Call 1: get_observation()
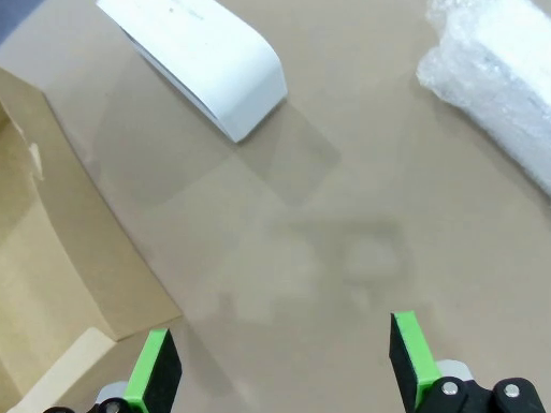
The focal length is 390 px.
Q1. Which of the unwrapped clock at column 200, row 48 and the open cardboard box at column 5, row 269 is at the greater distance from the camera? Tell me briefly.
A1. The farther one is the open cardboard box.

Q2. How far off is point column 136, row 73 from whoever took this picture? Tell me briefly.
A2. Close to 283 millimeters.

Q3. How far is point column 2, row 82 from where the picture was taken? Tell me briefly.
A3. Around 228 millimeters.

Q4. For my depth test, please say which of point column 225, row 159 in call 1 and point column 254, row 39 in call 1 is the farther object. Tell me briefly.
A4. It would be point column 225, row 159 in call 1.

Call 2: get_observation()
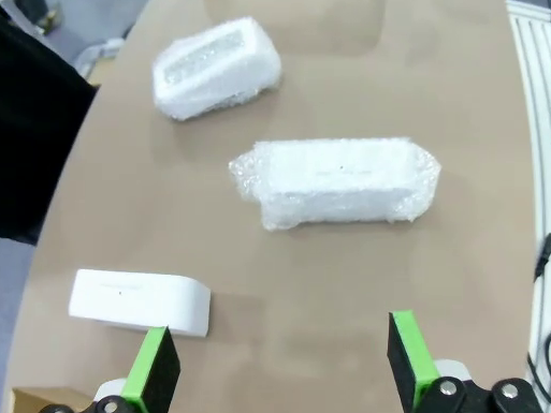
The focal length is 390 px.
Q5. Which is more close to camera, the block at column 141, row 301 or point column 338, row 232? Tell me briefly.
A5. Going with the block at column 141, row 301.

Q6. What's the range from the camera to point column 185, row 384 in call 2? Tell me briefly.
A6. Close to 361 millimeters.

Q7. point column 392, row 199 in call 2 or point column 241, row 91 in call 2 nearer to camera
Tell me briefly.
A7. Point column 392, row 199 in call 2, it seems.

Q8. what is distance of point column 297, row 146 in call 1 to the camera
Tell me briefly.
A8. Approximately 254 millimeters.

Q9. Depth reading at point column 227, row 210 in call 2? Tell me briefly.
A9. Point column 227, row 210 in call 2 sits about 423 millimeters away.

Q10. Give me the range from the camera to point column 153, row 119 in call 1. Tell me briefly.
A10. Depth: 275 millimeters.

